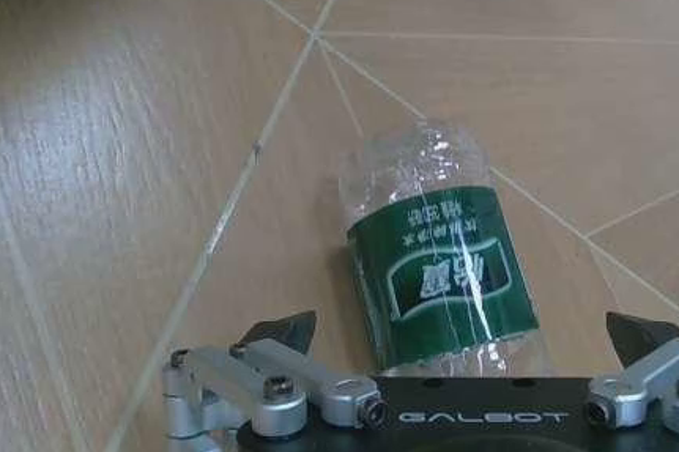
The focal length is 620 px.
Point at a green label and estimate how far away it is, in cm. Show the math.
Position in the image: (437, 271)
Edges: (361, 295), (514, 252)
Size in pixels = sqrt((514 - 361)^2 + (295 - 252)^2) = 159 px
Physical size: about 5.9 cm
Depth = focal length * physical size / size in pixels = 620 * 5.9 / 159 = 23.0 cm
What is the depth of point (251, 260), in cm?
22.8
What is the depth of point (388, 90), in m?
0.32
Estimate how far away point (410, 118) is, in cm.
31.9
